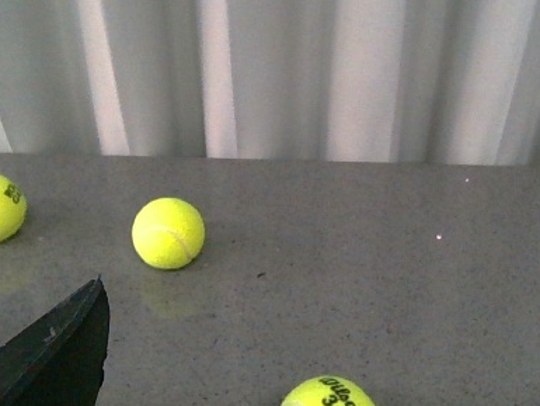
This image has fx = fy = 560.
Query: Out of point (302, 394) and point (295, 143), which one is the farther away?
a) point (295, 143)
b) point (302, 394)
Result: a
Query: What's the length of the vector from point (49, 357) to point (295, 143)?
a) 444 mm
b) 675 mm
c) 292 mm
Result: b
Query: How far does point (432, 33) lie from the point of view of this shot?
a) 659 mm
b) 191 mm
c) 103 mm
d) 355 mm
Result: a
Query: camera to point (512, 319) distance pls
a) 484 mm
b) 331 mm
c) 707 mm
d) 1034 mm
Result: a
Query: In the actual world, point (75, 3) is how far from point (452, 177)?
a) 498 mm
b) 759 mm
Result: a
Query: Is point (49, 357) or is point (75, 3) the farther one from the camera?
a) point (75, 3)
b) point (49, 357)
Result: a
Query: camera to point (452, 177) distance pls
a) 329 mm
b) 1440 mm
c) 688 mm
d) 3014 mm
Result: c
